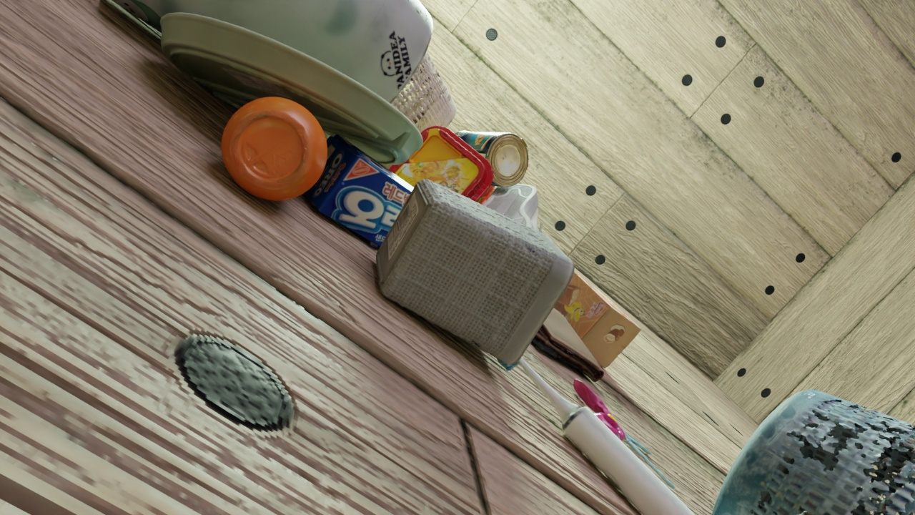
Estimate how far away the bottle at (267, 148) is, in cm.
47.5
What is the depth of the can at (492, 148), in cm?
93.1
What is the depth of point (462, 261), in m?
0.44
